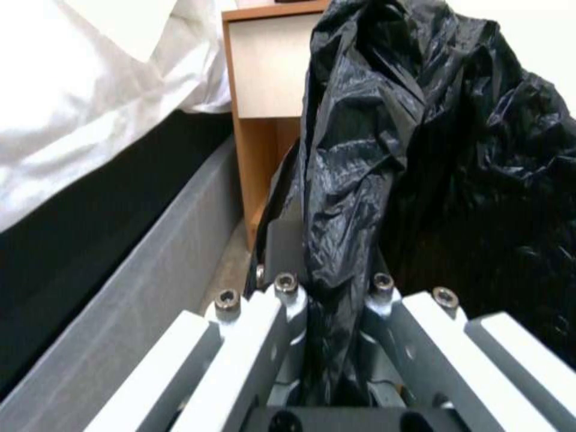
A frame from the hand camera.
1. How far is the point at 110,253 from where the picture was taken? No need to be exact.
Approx. 44 cm
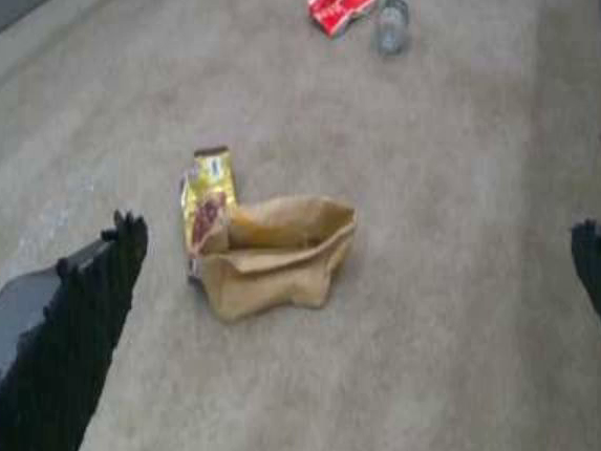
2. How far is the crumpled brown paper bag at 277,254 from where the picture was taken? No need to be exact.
Approx. 58 cm
